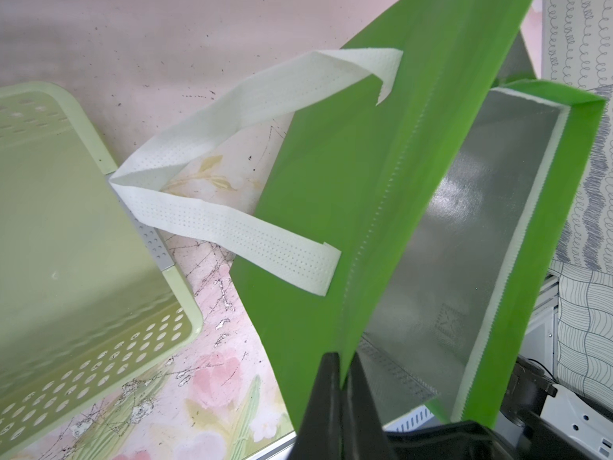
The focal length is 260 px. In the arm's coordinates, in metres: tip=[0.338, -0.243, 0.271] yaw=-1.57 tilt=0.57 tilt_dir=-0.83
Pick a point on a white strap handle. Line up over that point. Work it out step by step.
White strap handle: pixel (156, 167)
Going straight down, the gripper lands at: (314, 332)
Offset right in the picture ≈ -0.066 m
Offset up in the picture ≈ 0.071 m
Picture right, in the arm's axes = (cos(yaw), sin(yaw)) = (cos(-1.57), sin(-1.57)) = (0.001, -1.000)
Picture up, in the arm's axes = (-sin(yaw), cos(yaw)) = (1.000, 0.001)
Move = offset right · picture right + offset up · picture up = -0.066 · (0.001, -1.000) + 0.071 · (1.000, 0.001) = (0.071, 0.066) m
Target = tip + move = (0.338, -0.243) + (0.071, 0.066) = (0.409, -0.177) m
Distance to move = √(0.071² + 0.066²) = 0.097 m
Already lined up (within 0.02 m)? 0.097 ≥ 0.02, so no
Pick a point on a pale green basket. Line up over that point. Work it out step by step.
Pale green basket: pixel (82, 309)
Going straight down, the gripper lands at: (314, 332)
Offset right in the picture ≈ -0.162 m
Offset up in the picture ≈ -0.052 m (measured parallel to the ground, though from here the point appears above the landing spot)
Picture right, in the arm's axes = (cos(yaw), sin(yaw)) = (cos(-1.57), sin(-1.57)) = (0.001, -1.000)
Picture up, in the arm's axes = (-sin(yaw), cos(yaw)) = (1.000, 0.001)
Move = offset right · picture right + offset up · picture up = -0.162 · (0.001, -1.000) + (-0.052) · (1.000, 0.001) = (-0.052, 0.162) m
Target = tip + move = (0.338, -0.243) + (-0.052, 0.162) = (0.286, -0.081) m
Distance to move = √((-0.052)² + 0.162²) = 0.170 m
Already lined up (within 0.02 m)? 0.170 ≥ 0.02, so no
